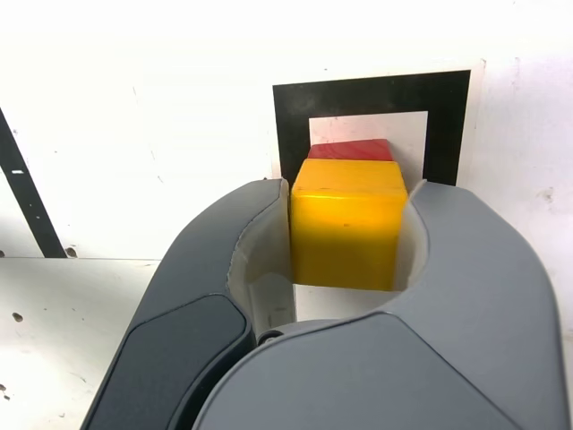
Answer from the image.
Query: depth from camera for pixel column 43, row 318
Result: approx. 29.5 cm
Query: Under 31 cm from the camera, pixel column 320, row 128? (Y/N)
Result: Y
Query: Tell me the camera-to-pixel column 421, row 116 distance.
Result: approx. 18.0 cm
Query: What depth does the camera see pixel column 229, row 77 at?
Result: approx. 18.5 cm
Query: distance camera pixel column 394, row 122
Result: approx. 18.3 cm
